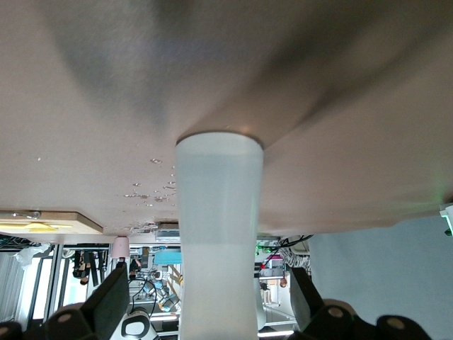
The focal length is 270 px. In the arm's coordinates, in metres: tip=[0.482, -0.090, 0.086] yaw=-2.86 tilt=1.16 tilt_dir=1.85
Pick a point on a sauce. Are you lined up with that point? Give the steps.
Sauce: pixel (218, 212)
Going straight down, the gripper lands at: (212, 156)
Offset right in the picture ≈ 0.004 m
Offset up in the picture ≈ -0.007 m
Picture right, in the arm's axes = (cos(yaw), sin(yaw)) = (cos(-2.86), sin(-2.86)) = (-0.961, -0.278)
Picture up, in the arm's axes = (-sin(yaw), cos(yaw)) = (0.278, -0.961)
Move = offset right × picture right + offset up × picture up = 0.004 × (-0.961, -0.278) + (-0.007) × (0.278, -0.961) = (-0.006, 0.006) m
Goal = tip + move = (0.482, -0.090) + (-0.006, 0.006) = (0.476, -0.084) m
Distance to move = √((-0.006)² + 0.006²) = 0.008 m
Lined up (within 0.02 m)? 0.008 < 0.02, so yes
